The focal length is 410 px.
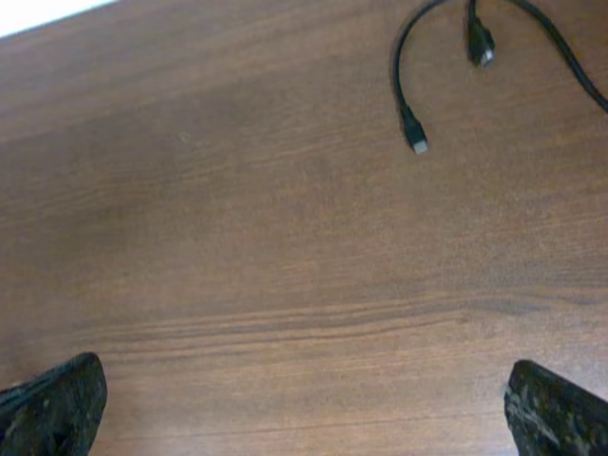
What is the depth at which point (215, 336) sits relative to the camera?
384mm

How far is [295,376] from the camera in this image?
361 millimetres

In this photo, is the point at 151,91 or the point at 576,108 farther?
the point at 151,91

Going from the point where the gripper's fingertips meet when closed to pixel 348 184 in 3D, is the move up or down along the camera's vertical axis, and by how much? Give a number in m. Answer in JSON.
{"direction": "up", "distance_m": 0.075}

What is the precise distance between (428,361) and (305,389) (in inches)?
4.23

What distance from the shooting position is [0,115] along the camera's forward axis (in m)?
0.500

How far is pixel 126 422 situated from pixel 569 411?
411 mm

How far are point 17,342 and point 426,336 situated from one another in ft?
1.358

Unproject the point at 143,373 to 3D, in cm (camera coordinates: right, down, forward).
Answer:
(-15.3, 13.9, 39.3)

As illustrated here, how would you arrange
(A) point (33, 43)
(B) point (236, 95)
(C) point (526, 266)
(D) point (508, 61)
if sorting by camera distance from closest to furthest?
(C) point (526, 266) → (D) point (508, 61) → (B) point (236, 95) → (A) point (33, 43)

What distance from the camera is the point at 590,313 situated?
1.046 ft

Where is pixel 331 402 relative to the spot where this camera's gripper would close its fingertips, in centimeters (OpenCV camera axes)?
(2.2, 11.4, 25.5)

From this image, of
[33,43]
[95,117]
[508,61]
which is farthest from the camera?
[33,43]

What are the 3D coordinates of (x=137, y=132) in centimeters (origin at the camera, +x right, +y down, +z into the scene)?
(-18.2, -10.4, 45.0)

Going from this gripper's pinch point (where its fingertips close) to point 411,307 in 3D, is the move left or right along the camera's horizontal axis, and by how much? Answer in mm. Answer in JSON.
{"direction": "right", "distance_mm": 91}

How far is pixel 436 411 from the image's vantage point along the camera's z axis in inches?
13.01

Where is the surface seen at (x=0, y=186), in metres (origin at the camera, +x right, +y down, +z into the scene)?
(-0.352, -0.048, 0.478)

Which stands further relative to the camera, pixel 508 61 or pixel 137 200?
pixel 137 200

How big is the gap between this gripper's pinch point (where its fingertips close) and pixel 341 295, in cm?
27.4

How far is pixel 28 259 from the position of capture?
44.9cm

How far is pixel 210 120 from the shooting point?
431 millimetres

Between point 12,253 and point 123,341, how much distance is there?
0.175 m

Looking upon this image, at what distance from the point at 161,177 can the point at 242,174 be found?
0.090m

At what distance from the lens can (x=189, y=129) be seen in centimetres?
43.5

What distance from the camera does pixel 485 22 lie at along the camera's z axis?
1.268ft

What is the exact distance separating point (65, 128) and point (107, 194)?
0.105m
